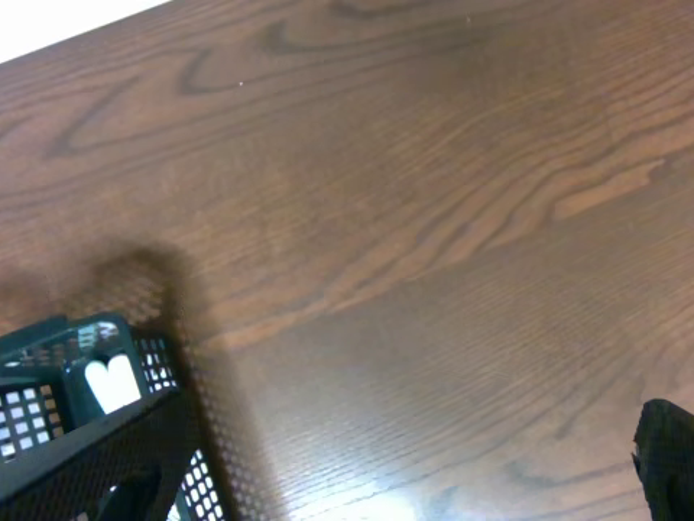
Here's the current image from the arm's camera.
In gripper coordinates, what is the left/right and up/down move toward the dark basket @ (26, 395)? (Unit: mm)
Left by 315mm, then down by 187mm.
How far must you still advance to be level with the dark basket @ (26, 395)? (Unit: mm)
223mm.
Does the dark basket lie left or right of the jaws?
Left.
